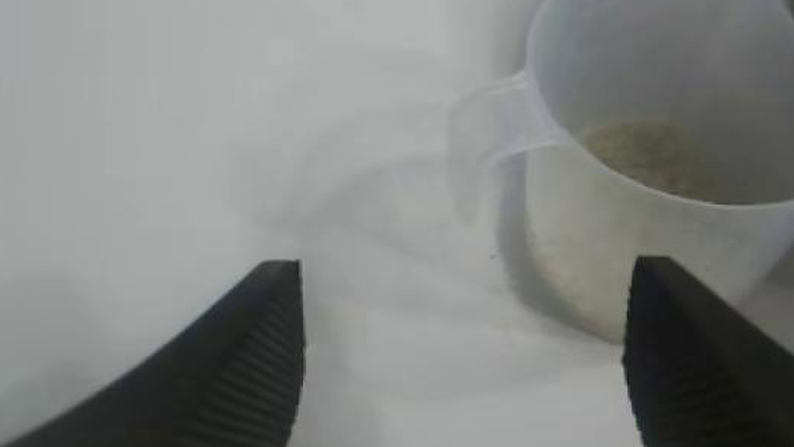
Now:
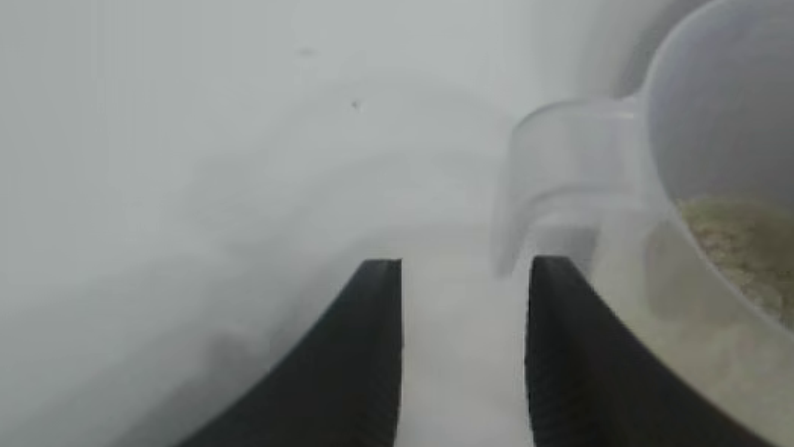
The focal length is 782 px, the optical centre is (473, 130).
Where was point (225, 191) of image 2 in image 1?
[214, 132]
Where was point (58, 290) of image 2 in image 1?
[90, 208]
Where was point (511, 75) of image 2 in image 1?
[442, 33]
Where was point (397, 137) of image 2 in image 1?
[349, 85]
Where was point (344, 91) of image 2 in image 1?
[307, 52]
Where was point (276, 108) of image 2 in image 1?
[252, 68]
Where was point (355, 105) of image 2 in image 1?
[315, 62]
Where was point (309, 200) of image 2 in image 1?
[280, 136]
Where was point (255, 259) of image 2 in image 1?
[239, 180]
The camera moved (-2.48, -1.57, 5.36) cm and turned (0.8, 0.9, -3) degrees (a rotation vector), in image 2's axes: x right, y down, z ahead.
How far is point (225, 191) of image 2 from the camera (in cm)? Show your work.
In image 1: (214, 132)
Lens distortion: small
With the camera's turn undone = (214, 132) rotated by (-0.8, -0.9, 3) degrees = (200, 129)
Parallax in y = 129 - 191 = -62 px
Pixels from centre = 129 - 130 = -1 px
Depth = (focal length * move down - pixels from centre * move ahead) / parallax = (782 * (-1.57) - (-1) * 5.36) / (-62) = (-1227.74 - (-5.36)) / (-62) = -1222.38 / (-62) = 19.7 cm
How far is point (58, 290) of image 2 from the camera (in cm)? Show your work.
In image 1: (90, 208)
Lens distortion: small
With the camera's turn undone = (90, 208) rotated by (-0.8, -0.9, 3) degrees = (70, 199)
Parallax in y = 199 - 290 = -91 px
Pixels from centre = 199 - 130 = 69 px
Depth = (focal length * move down - pixels from centre * move ahead) / parallax = (782 * (-1.57) - 69 * 5.36) / (-91) = (-1227.74 - 369.84) / (-91) = -1597.58 / (-91) = 17.6 cm
